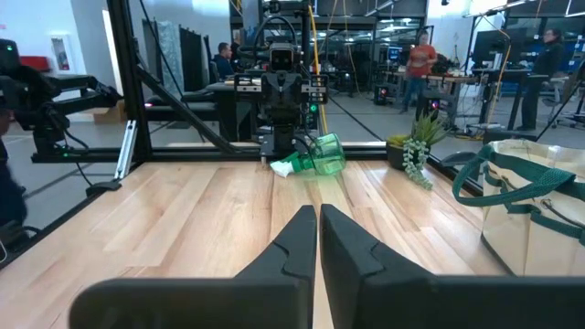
For the fingertips to be even with the bag at x=531, y=201, the arm must advance 16.7 cm.
In the photo, the bag at x=531, y=201 is found to the right of the gripper.
